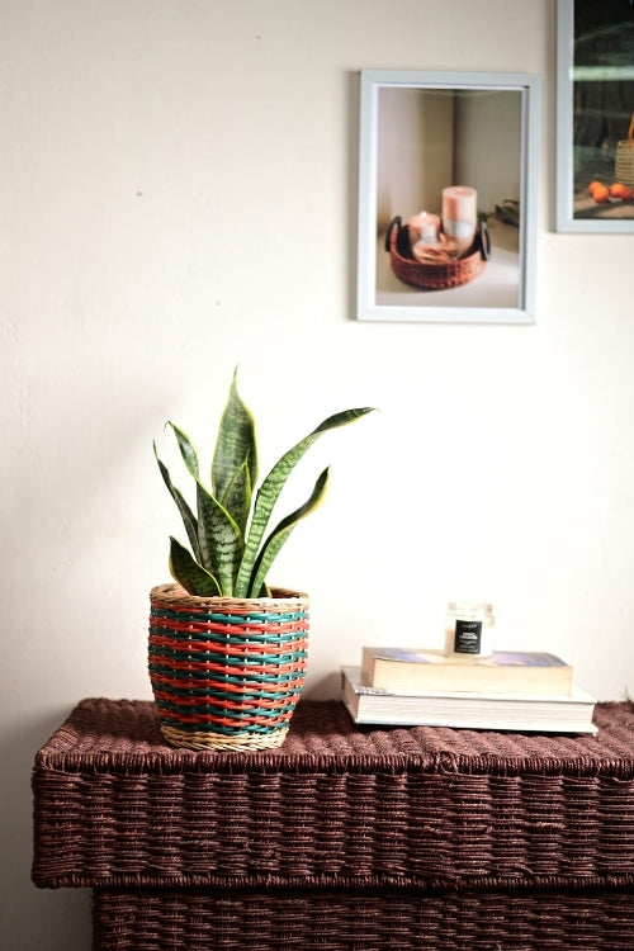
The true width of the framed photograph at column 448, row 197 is 0.6 feet.
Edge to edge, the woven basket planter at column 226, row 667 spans 0.5 feet.
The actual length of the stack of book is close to 0.8 feet.
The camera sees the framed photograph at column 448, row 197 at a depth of 5.7 feet.
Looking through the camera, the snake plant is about 5.2 feet away.
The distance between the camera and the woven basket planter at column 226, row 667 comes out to 4.9 feet.
